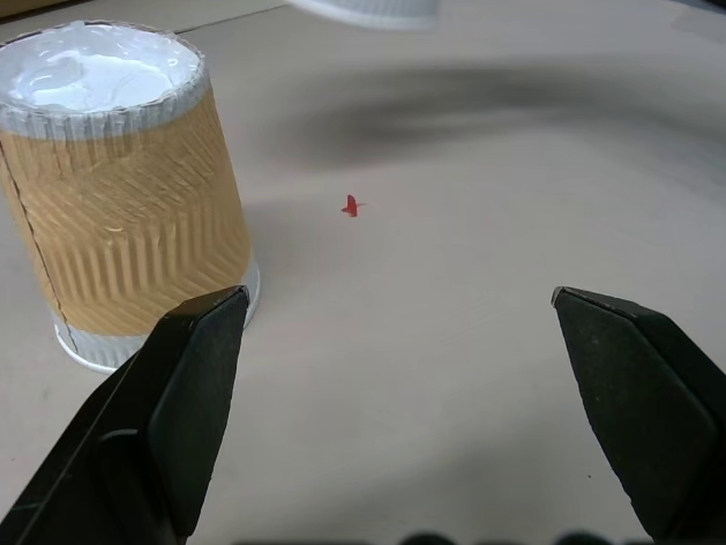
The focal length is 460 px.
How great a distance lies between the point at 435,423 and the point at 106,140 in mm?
118

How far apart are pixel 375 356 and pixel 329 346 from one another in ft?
0.05

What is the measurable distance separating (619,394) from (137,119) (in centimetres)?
11.9

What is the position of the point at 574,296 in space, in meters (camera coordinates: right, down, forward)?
(0.044, 0.005, 0.095)

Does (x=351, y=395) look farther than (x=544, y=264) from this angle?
No

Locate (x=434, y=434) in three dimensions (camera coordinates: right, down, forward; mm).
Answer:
(21, 49, 137)

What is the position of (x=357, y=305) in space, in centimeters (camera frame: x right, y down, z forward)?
(-0.2, 1.2, 17.3)

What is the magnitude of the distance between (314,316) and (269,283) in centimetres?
2.4

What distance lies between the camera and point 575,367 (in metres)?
0.10

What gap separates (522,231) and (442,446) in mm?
119

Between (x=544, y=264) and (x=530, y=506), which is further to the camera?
(x=544, y=264)

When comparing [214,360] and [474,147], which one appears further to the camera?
[474,147]

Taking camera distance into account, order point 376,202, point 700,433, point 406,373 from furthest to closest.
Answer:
point 376,202 → point 406,373 → point 700,433

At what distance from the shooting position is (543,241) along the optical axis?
0.691 feet

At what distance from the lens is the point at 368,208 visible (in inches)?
8.53

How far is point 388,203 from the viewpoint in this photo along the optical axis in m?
0.22

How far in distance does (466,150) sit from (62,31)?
0.20 meters

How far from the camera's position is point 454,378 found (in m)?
0.15

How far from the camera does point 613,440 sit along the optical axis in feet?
0.26

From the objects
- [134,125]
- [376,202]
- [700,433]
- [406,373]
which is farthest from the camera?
[376,202]

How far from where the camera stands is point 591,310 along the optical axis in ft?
0.29

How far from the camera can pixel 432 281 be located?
0.19 meters

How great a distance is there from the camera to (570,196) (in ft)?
0.78
